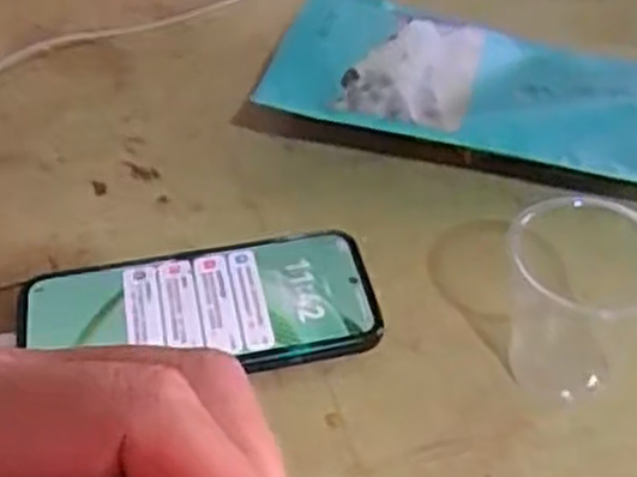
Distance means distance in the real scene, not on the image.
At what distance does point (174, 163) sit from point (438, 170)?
0.151 m

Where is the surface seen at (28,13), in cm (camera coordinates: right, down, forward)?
(-21.3, -16.5, 68.3)

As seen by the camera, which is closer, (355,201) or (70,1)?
(355,201)

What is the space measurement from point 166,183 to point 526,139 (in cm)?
19.7

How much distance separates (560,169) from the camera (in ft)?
1.551

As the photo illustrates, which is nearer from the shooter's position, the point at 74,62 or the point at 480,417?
the point at 480,417

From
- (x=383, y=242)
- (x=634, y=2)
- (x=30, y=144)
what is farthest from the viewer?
(x=634, y=2)

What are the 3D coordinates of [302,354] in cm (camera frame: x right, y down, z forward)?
(-0.7, 5.2, 41.9)

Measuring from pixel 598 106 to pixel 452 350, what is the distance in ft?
0.596

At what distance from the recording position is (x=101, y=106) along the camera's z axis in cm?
57.0

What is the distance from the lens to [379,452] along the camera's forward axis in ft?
1.277

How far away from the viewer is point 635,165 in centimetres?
47.5

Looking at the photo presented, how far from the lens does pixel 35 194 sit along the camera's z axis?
0.542 metres

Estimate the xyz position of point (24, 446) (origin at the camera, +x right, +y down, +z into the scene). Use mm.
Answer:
(-51, 36, 165)

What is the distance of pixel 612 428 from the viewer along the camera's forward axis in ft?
1.311

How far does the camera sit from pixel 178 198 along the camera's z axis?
512 mm

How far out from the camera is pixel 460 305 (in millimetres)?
457

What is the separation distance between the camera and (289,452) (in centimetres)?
38.9

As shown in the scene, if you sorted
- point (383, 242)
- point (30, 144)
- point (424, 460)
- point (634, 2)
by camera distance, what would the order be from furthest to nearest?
point (634, 2), point (30, 144), point (383, 242), point (424, 460)

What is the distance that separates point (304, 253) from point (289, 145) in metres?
0.108

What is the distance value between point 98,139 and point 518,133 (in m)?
0.241

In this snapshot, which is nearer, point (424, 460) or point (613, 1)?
point (424, 460)
